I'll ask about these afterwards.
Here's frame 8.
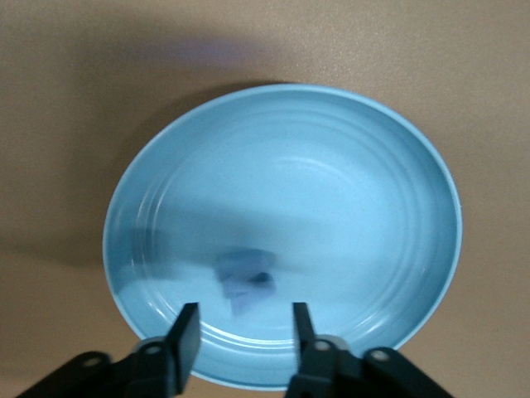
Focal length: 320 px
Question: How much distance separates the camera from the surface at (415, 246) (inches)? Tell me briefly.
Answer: 7.6 inches or so.

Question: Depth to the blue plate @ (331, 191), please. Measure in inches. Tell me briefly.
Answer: Close to 7.2 inches.

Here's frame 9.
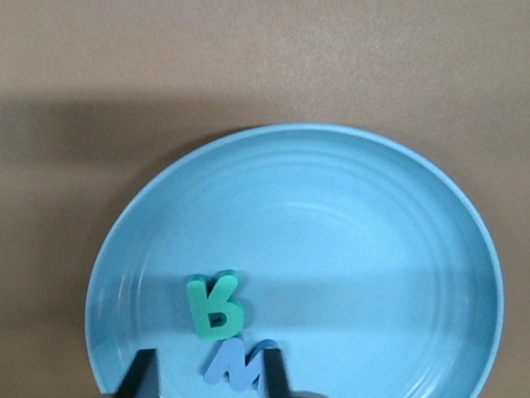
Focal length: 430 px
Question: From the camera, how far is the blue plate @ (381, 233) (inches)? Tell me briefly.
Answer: Around 8.4 inches.

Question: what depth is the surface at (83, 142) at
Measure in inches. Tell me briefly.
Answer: I'd say 7.8 inches.

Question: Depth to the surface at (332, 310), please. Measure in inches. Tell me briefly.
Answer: Looks like 8.7 inches.

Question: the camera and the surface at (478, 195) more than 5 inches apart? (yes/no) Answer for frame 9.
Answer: yes

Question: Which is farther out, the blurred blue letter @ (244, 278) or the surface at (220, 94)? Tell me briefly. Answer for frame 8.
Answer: I think the blurred blue letter @ (244, 278).

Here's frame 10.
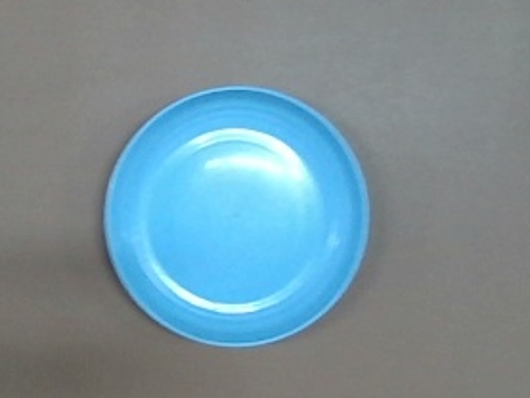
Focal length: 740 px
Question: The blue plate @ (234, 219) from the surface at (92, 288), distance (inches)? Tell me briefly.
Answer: The distance is about 4.9 inches.

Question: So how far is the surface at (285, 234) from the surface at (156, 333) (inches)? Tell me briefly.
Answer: Straight line: 5.1 inches.

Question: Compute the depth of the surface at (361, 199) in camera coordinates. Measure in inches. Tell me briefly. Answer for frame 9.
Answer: Somewhere near 8.2 inches.

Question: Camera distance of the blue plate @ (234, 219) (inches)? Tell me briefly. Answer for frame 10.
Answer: Roughly 22.7 inches from the viewpoint.

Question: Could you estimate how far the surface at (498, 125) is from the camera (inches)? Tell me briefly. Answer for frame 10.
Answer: The camera is 23.4 inches from the surface at (498, 125).

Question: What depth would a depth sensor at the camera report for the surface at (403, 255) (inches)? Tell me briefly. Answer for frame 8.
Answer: Estimated at 7.8 inches.

